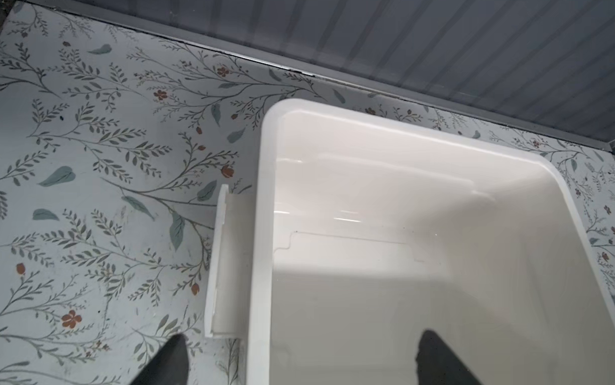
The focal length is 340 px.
1. Which is nearer to us in this shot, the spot at pixel (x=361, y=222) or the spot at pixel (x=109, y=349)?
the spot at pixel (x=109, y=349)
2. Depth to the spot at pixel (x=332, y=82), please. [cm]
approx. 53.6 cm
3. Is the distance from the camera to the spot at pixel (x=517, y=128) greater than the distance to the spot at pixel (x=568, y=324)? Write 1 for yes and 0 for no.
1
4. Please report the distance between the lens and the spot at pixel (x=453, y=197). [cm]
approx. 41.6 cm
